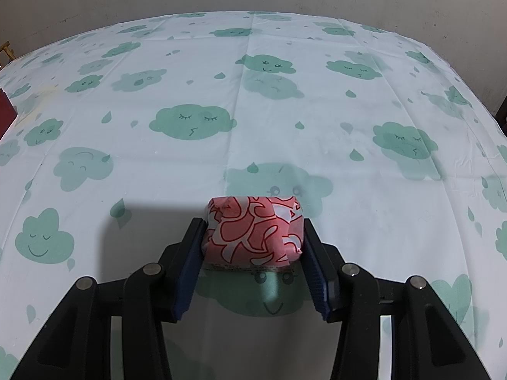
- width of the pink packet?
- Around 4.3 cm
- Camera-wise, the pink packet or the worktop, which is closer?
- The pink packet
